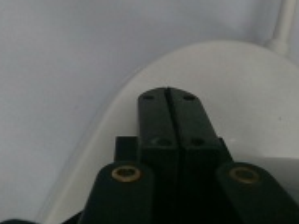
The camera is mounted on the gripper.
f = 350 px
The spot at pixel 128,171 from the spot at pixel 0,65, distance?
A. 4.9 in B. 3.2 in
B
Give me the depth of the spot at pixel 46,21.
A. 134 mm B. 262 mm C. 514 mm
A
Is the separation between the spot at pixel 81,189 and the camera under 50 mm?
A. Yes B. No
B
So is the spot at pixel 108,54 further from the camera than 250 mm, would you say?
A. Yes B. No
B
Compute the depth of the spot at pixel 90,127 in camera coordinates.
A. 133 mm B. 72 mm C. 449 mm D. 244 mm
A
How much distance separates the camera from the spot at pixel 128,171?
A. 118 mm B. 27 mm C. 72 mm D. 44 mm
C
